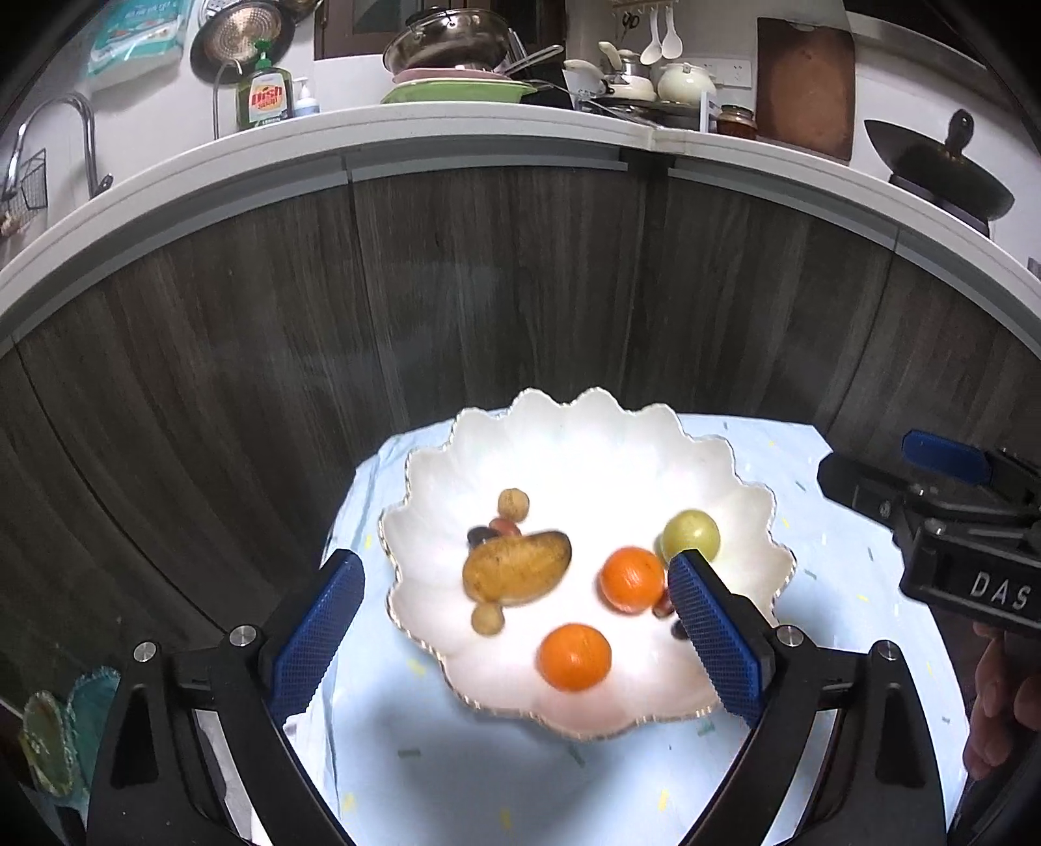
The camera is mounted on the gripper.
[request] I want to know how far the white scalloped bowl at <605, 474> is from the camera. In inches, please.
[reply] 13.9 in.
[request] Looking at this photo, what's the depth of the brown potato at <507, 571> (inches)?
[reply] 9.6 in.
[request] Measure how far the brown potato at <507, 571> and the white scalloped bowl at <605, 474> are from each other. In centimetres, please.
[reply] 14.9 cm.
